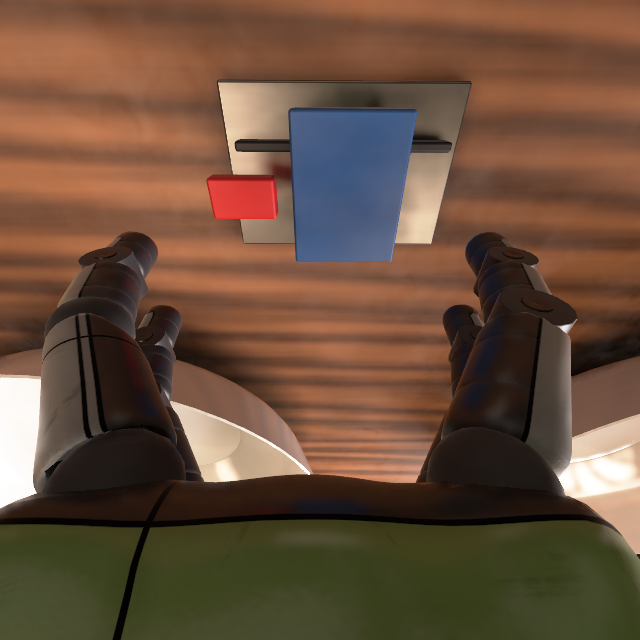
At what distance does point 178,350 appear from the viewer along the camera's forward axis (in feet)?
1.211

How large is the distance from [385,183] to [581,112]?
185mm

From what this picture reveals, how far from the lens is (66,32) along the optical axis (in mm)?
192

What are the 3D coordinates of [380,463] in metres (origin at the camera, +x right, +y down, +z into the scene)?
(0.118, 0.279, 0.555)

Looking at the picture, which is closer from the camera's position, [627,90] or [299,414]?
[627,90]

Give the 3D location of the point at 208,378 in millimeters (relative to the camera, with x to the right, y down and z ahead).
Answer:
(-120, 63, 306)

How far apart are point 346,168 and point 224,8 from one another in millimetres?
138

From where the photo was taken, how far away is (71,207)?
260 millimetres

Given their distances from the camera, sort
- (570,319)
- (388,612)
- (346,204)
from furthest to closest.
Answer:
1. (346,204)
2. (570,319)
3. (388,612)

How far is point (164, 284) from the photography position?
310 millimetres

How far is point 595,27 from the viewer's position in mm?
192

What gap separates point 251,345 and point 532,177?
33.5cm

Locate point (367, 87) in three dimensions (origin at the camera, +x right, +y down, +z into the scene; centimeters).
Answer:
(3.3, -16.4, 20.1)

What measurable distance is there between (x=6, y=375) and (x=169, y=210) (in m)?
0.182

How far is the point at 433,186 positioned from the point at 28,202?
1.179ft

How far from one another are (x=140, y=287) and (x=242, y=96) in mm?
182

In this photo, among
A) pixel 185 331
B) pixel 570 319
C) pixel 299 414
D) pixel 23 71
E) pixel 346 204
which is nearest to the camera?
pixel 570 319

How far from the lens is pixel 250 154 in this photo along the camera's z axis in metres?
0.225

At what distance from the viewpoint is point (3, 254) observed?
287mm

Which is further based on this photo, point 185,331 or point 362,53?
point 185,331

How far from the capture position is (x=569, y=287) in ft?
1.036

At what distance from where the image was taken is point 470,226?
0.897 ft

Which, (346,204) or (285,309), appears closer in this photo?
(346,204)
